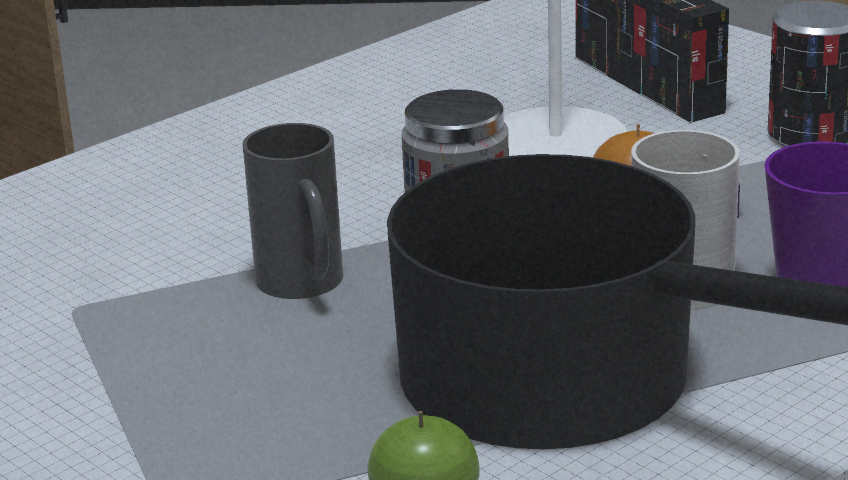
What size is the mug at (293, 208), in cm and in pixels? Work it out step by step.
True size ~ 13.0 cm
Opposite edges: (286, 123), (301, 298)
Size in pixels = sqrt((301 - 286)**2 + (298 - 123)**2) = 176 px
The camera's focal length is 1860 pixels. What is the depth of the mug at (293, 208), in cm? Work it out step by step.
Distance from the camera = focal length * true size / size in pixels = 1860 * 13.0 / 176 = 137.4 cm
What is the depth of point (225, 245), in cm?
144.6
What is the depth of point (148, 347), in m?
1.308
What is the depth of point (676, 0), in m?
1.611
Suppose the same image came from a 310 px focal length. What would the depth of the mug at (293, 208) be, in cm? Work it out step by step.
Distance from the camera = focal length * true size / size in pixels = 310 * 13.0 / 176 = 22.9 cm
